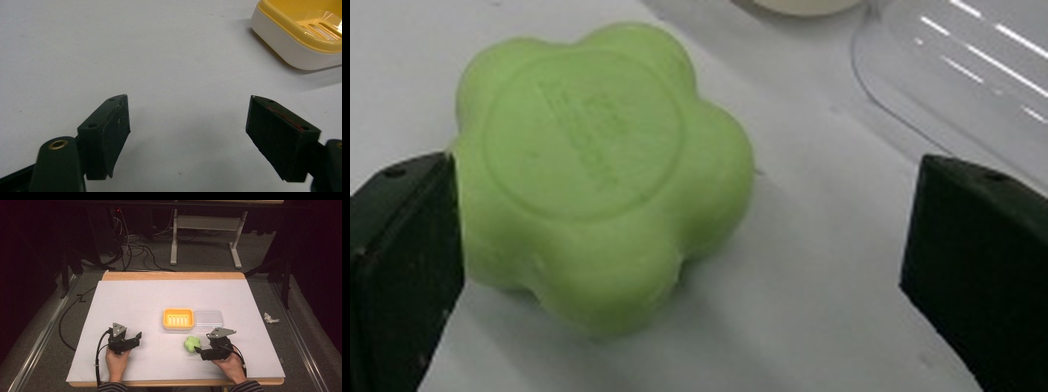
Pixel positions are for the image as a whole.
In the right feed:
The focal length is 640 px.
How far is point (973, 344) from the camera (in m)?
0.081
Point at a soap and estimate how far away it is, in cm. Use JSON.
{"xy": [600, 171], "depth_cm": 11.7}
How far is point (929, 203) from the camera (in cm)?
9.0
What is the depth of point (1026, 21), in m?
0.173
